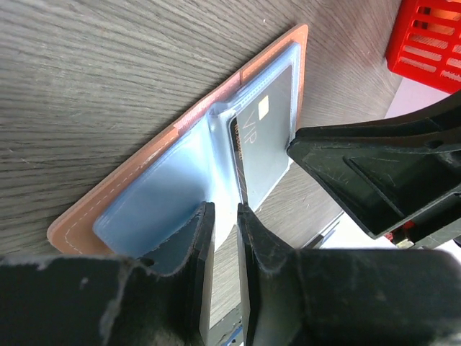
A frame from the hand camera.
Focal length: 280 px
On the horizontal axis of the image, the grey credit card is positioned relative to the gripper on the right.
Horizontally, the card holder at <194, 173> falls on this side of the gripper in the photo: left
